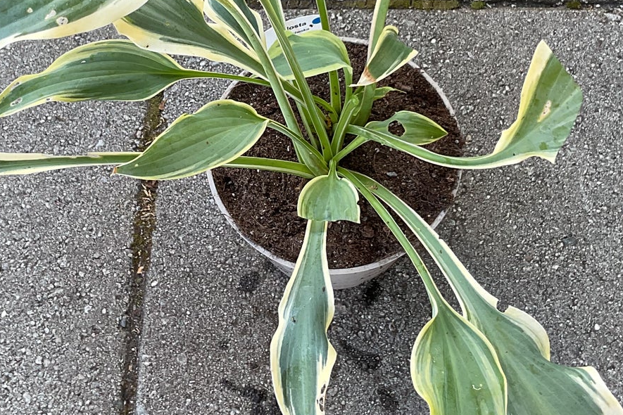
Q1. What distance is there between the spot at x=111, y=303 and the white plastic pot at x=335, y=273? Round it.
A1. 19 cm

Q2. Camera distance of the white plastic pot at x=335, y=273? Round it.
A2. 83 cm

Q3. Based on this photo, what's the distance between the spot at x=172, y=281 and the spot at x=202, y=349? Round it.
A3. 5 cm

